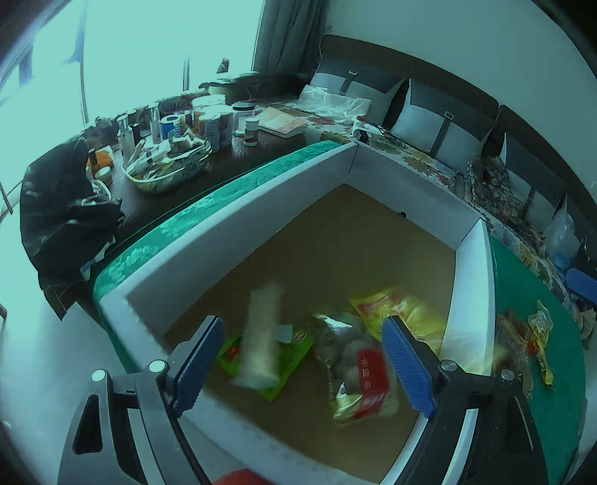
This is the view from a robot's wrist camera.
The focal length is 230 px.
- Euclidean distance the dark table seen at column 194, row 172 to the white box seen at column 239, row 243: 14.1 inches
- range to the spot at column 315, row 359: 8.8 inches
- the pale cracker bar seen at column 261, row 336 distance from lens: 7.7 inches
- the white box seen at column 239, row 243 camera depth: 10.2 inches
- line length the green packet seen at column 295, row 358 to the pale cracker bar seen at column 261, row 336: 1.8 inches
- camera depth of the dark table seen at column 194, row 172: 19.4 inches
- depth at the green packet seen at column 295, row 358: 8.4 inches
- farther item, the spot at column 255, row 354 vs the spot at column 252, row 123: The spot at column 252, row 123
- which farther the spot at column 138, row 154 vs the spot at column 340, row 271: The spot at column 138, row 154
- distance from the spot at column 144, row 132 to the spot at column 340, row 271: 34.0 inches
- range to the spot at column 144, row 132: 24.4 inches
